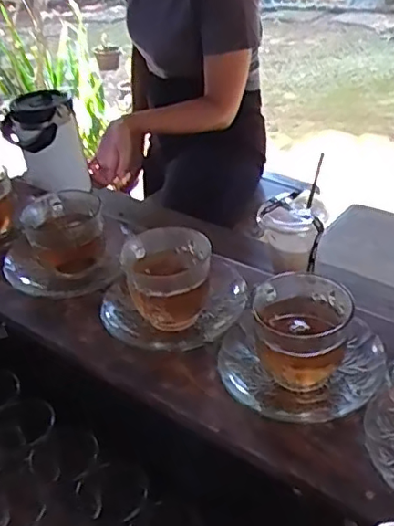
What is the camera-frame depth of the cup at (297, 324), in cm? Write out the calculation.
Opposite edges: (301, 272), (301, 392)
Real size across the line of sight ≈ 9.9 cm
Apparent size = 392 − 272 = 120 px
Focal length ≈ 590 px
Depth = focal length × real size / apparent size = 590 × 9.9 / 120 = 48.7 cm
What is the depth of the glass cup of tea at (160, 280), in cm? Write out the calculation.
Opposite edges: (167, 227), (167, 332)
Real size across the line of sight ≈ 9.9 cm
Apparent size = 332 − 227 = 105 px
Depth = focal length × real size / apparent size = 590 × 9.9 / 105 = 55.6 cm
